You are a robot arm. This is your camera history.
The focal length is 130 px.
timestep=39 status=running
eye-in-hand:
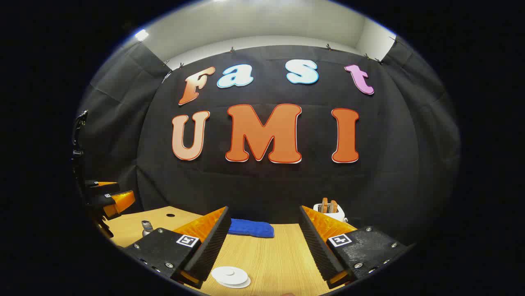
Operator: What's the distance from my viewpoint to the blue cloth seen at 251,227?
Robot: About 21.2 in from the camera.
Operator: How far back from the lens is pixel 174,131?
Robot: Somewhere near 26.5 in.
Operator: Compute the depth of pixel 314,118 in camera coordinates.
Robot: It's roughly 22.4 in from the lens.
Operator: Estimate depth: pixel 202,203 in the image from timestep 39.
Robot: 25.0 in or so.
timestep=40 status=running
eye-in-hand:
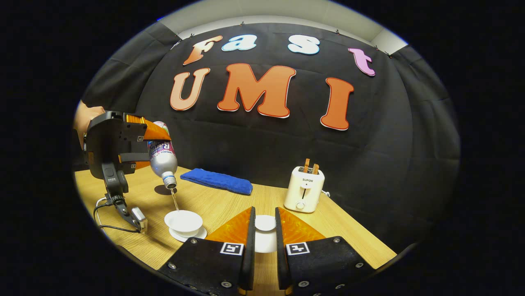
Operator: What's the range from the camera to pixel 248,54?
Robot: Looks like 21.5 in.
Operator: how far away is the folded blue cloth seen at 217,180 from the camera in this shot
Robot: Estimated at 23.1 in.
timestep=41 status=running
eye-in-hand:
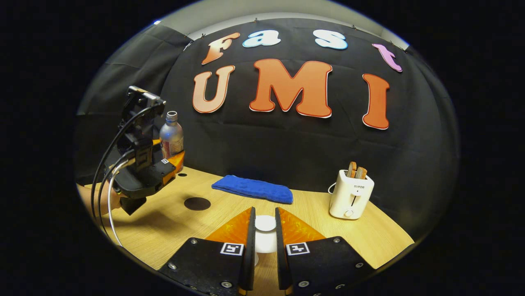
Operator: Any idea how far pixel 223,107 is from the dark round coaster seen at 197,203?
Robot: It comes to 20.6 in.
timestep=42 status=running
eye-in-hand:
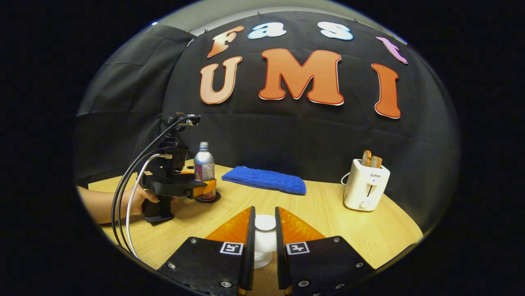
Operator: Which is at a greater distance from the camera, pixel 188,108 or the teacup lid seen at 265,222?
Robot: I think pixel 188,108.
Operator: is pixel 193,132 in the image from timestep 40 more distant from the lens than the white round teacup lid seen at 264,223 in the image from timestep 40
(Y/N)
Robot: Y
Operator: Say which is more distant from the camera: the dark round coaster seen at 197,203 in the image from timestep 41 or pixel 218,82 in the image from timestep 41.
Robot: Pixel 218,82 in the image from timestep 41 is the farther one.
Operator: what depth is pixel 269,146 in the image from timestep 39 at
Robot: Maybe 23.9 in.
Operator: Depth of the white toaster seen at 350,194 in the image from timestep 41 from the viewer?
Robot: The camera is 12.6 in from the white toaster seen at 350,194 in the image from timestep 41.
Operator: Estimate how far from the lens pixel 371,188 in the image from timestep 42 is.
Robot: I'd estimate 10.8 in.
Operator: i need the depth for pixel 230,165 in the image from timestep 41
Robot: The depth is 26.6 in.
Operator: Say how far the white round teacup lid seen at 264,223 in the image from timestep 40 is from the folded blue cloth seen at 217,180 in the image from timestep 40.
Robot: It comes to 20.9 in.
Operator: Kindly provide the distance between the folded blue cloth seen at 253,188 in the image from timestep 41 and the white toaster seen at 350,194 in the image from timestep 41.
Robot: 15.7 in
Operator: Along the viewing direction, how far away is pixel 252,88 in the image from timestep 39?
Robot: Around 25.4 in.
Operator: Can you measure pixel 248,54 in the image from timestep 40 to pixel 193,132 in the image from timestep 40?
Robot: I'd say 23.8 in.
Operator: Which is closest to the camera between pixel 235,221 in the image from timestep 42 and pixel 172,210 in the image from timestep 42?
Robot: Pretty sure it's pixel 235,221 in the image from timestep 42.
